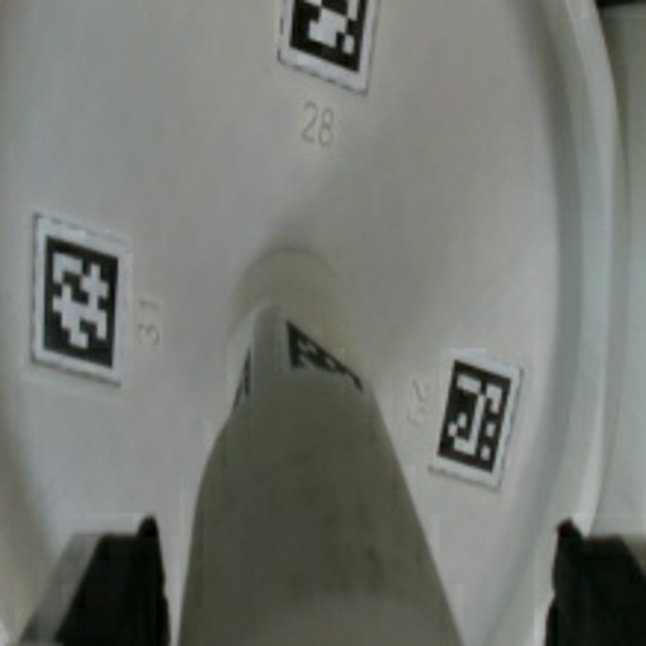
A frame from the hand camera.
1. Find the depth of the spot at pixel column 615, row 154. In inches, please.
5.2 in
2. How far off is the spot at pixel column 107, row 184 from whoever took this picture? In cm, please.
13.3 cm
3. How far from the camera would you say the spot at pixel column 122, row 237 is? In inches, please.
5.4 in
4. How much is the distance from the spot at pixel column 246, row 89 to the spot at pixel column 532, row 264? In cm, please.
9.4 cm
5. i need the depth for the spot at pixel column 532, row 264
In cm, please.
14.9 cm
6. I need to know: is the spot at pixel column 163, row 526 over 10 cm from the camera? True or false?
true
